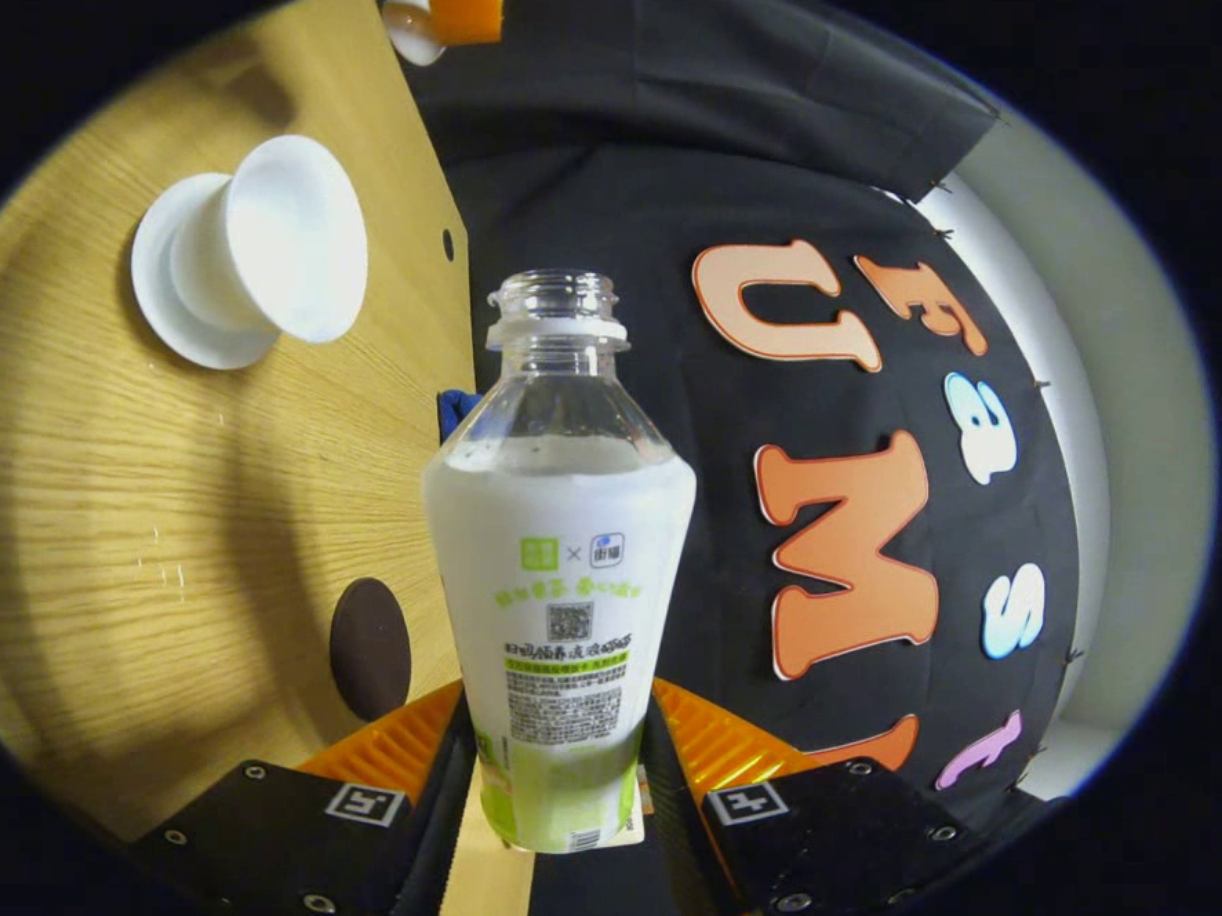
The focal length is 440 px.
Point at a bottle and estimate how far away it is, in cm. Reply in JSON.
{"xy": [557, 484], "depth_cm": 7.6}
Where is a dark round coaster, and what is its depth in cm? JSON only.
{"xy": [356, 646], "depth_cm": 21.7}
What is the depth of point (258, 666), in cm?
13.8
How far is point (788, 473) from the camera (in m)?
0.554
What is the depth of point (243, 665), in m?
0.129
